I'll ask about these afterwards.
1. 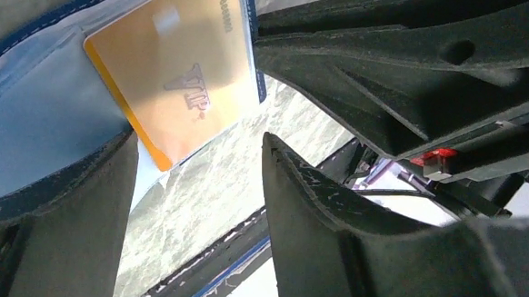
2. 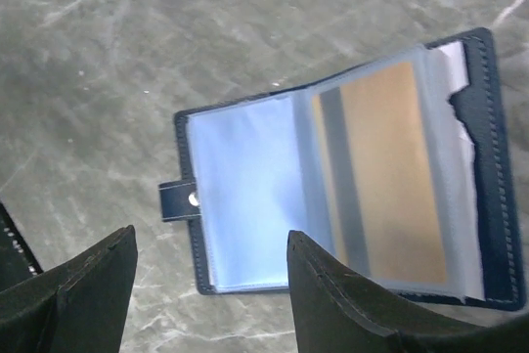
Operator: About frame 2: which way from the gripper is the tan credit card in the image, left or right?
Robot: Right
